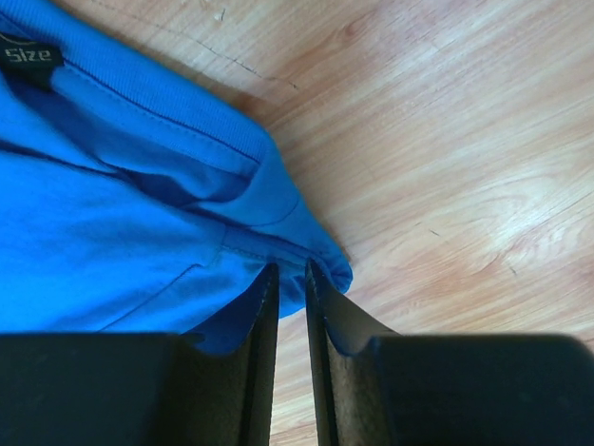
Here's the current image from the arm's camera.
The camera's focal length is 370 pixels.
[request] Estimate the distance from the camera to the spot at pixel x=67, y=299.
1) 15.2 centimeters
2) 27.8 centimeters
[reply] 1
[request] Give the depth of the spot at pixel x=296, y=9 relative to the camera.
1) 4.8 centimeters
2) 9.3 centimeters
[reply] 2
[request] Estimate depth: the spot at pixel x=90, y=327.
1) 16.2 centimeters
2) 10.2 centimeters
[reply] 1
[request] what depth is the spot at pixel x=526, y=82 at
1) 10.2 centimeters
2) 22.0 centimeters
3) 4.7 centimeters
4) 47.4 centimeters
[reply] 1
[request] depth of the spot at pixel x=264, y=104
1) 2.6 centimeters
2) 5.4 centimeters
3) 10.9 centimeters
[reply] 3
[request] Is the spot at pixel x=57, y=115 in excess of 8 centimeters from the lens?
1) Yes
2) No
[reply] 1
